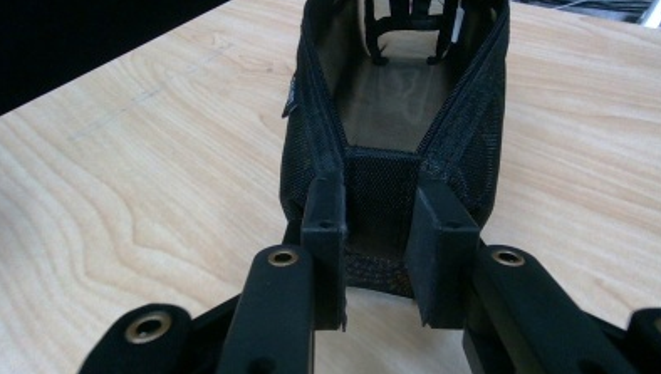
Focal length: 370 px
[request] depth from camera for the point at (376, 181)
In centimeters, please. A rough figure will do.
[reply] 9 cm
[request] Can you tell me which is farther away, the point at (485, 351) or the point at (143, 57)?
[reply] the point at (143, 57)
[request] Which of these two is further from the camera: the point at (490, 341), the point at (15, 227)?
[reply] the point at (15, 227)
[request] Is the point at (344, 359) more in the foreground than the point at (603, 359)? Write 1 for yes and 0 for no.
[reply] 0
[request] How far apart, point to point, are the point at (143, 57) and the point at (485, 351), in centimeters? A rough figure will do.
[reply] 36 cm
